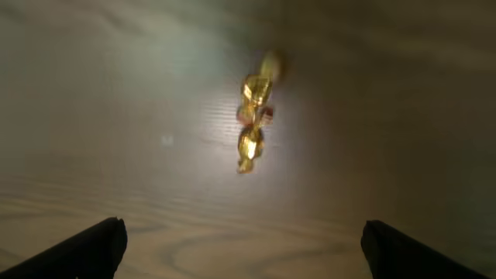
viewer distance to the gold candies at pixel (252, 116): 8.6 inches
